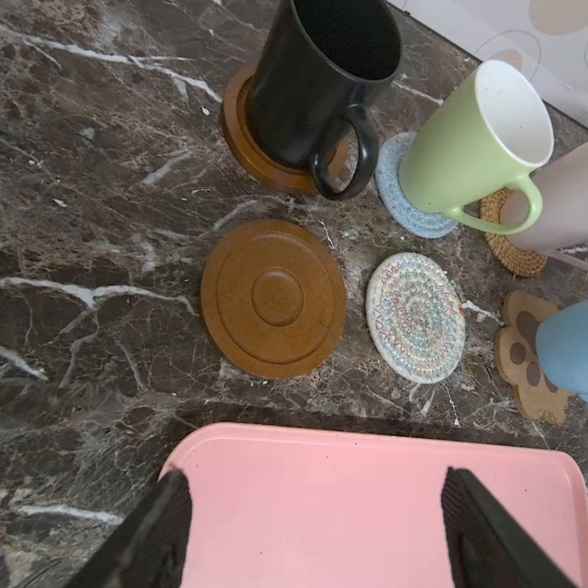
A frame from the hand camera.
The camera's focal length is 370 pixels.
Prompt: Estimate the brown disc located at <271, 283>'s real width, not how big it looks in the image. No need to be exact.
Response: ~107 millimetres

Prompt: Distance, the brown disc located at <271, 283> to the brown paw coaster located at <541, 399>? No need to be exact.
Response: ~291 millimetres

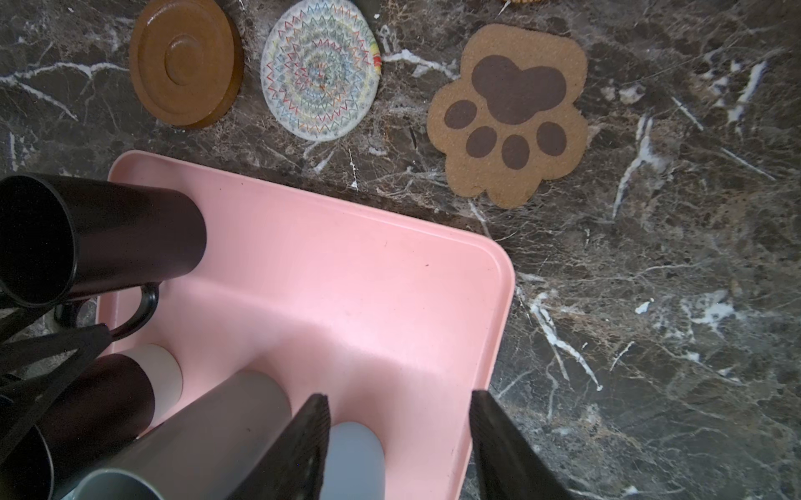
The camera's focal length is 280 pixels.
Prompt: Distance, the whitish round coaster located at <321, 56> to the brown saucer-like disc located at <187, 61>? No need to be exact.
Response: ~128 millimetres

